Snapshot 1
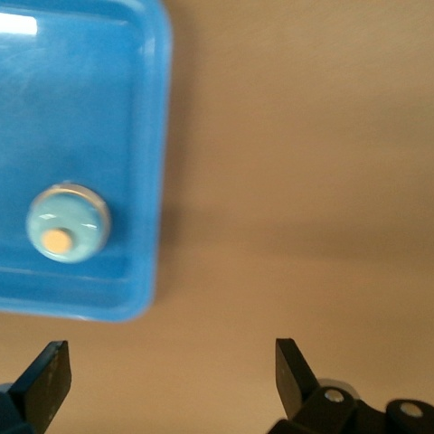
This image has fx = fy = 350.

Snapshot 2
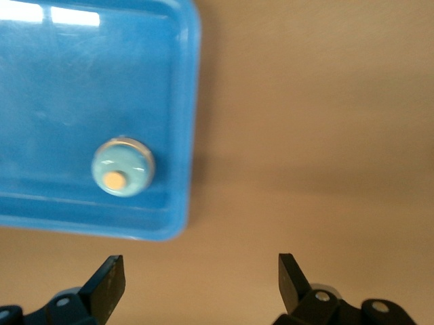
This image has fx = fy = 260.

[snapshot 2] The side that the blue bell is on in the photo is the left.
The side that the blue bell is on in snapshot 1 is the left.
